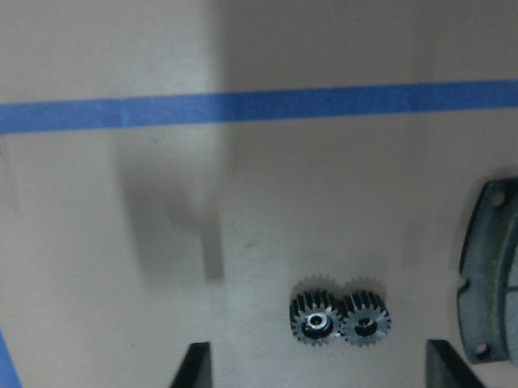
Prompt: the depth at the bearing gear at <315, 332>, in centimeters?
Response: 18cm

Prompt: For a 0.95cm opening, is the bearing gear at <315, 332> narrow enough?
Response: no

